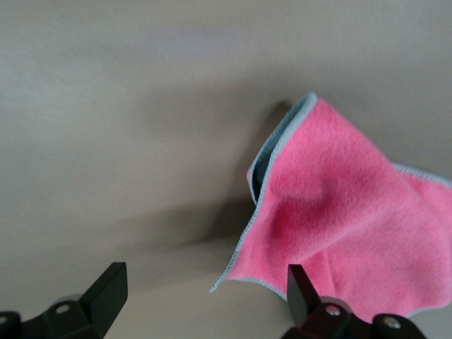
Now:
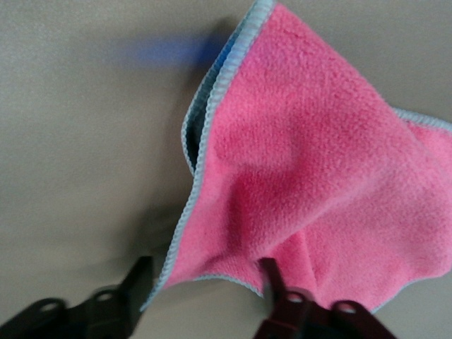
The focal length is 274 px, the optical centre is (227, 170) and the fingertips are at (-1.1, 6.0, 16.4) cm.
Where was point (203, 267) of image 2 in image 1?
[249, 271]
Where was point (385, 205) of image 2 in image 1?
[390, 236]
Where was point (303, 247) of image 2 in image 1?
[326, 264]
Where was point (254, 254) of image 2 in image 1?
[289, 264]
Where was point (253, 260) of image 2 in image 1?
[288, 269]
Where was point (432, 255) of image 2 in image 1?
[432, 284]
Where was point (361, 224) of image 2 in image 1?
[372, 252]
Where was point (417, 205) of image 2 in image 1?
[415, 238]
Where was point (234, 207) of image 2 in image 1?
[276, 227]
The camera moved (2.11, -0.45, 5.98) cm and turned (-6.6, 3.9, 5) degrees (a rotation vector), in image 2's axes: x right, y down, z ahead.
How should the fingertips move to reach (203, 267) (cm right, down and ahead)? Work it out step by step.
In image 1: (249, 271)
Lens distortion: small
Without the rotation = (249, 271) rotated by (6.6, -3.9, -5) degrees = (237, 235)
Parallax in x = 237 - 203 = 34 px
Pixels from centre = 237 - 227 = 10 px
Depth = (focal length * move right - pixels from centre * move ahead) / parallax = (274 * 2.11 - 10 * 5.98) / 34 = (578.14 - 59.8) / 34 = 518.34 / 34 = 15.2 cm
Right of the camera = (x - centre x) * depth / focal length = (203 - 227) * 15.2 / 274 = -1.3 cm
Down from the camera = (y - centre y) * depth / focal length = (267 - 170) * 15.2 / 274 = 5.4 cm
Offset = (right, down, depth) - fingertips = (-1.3, 5.4, 15.2) - (-1.1, 6.0, 16.4) = (-0.2, -0.6, -1.2) cm
Would the fingertips close on that exact spot? yes
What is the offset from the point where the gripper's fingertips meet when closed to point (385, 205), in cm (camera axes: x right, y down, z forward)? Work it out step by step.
In image 1: (390, 236)
Lens distortion: small
Without the rotation = (390, 236) rotated by (6.6, -3.9, -5) degrees = (367, 189)
Parallax in x = 367 - 385 = -18 px
Pixels from centre = 367 - 227 = 140 px
Depth = (focal length * move right - pixels from centre * move ahead) / parallax = (274 * 2.11 - 140 * 5.98) / (-18) = (578.14 - 837.2) / (-18) = -259.06 / (-18) = 14.4 cm
Right of the camera = (x - centre x) * depth / focal length = (385 - 227) * 14.4 / 274 = 8.3 cm
Down from the camera = (y - centre y) * depth / focal length = (205 - 170) * 14.4 / 274 = 1.8 cm
Offset = (right, down, depth) - fingertips = (8.3, 1.8, 14.4) - (-1.1, 6.0, 16.4) = (9.4, -4.2, -2.0) cm
Would the fingertips close on that exact spot? no
